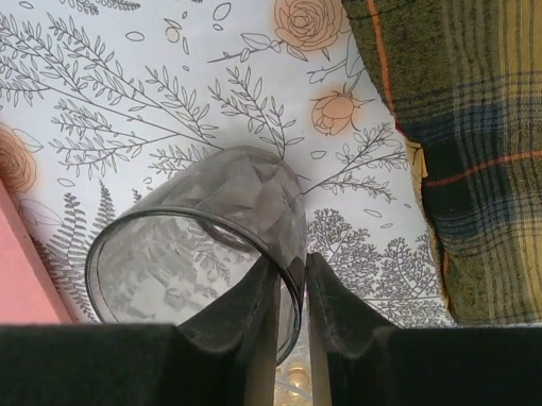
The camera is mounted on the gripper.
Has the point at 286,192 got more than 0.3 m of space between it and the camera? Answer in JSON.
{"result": false}
